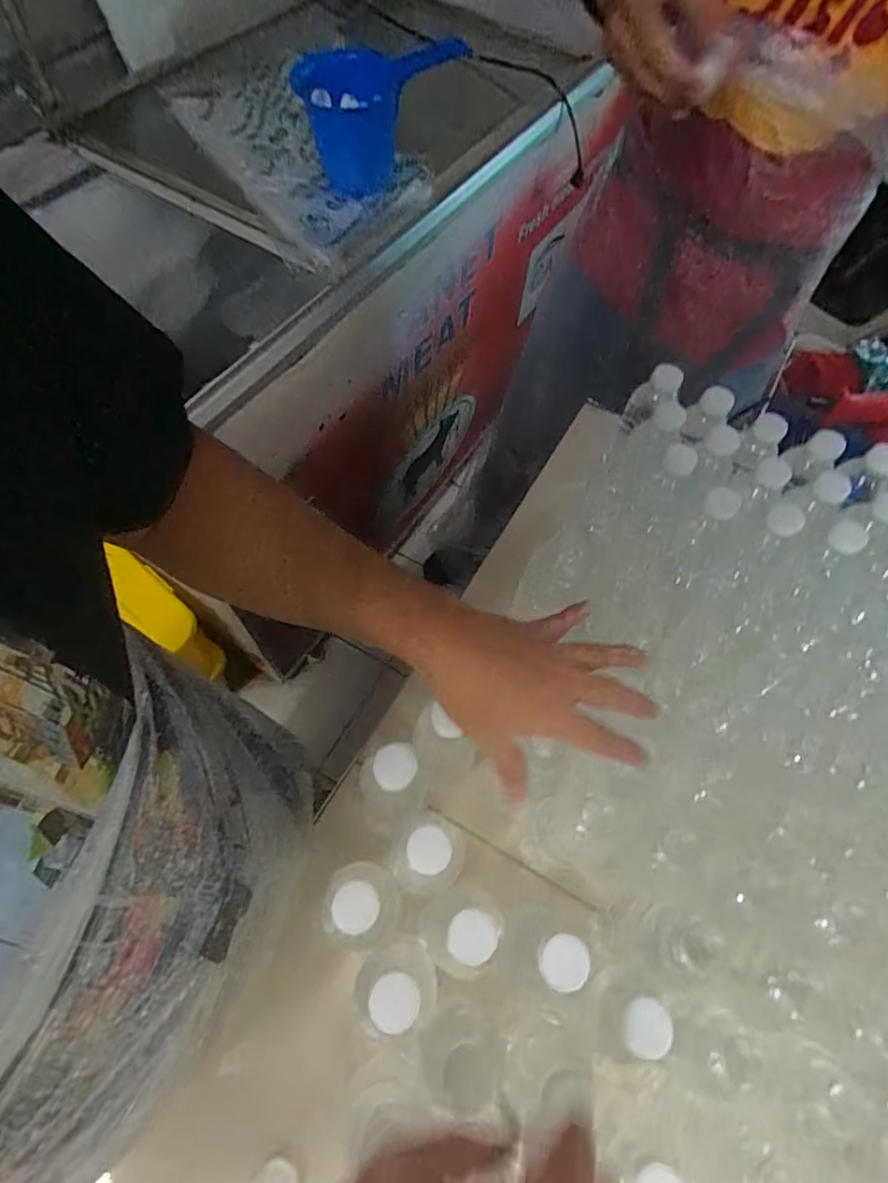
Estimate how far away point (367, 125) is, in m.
0.82
